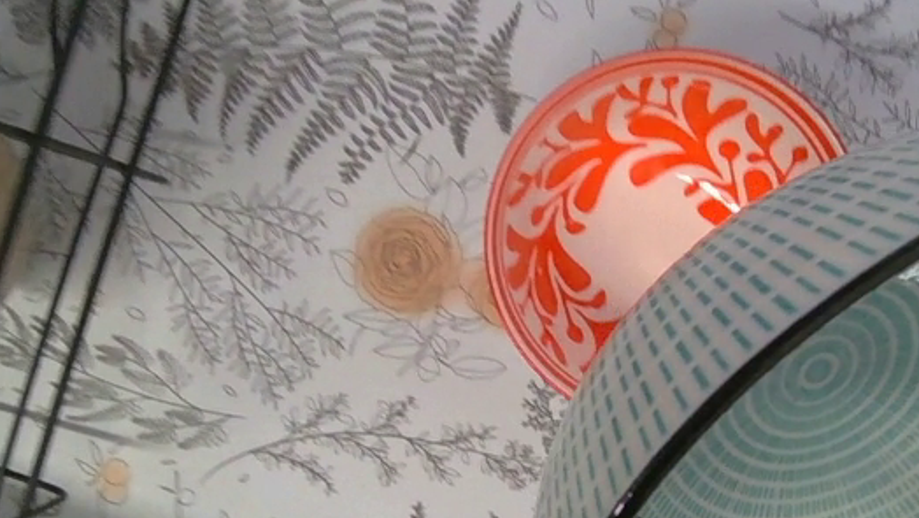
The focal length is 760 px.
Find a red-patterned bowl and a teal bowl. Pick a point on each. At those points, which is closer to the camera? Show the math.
Red-patterned bowl: pixel (672, 134), depth ≈ 25.8 cm
Teal bowl: pixel (916, 424), depth ≈ 13.2 cm
Depths: 13.2 < 25.8
Closer: teal bowl
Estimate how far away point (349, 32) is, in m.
0.29
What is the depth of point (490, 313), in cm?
28.6
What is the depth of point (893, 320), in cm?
12.3
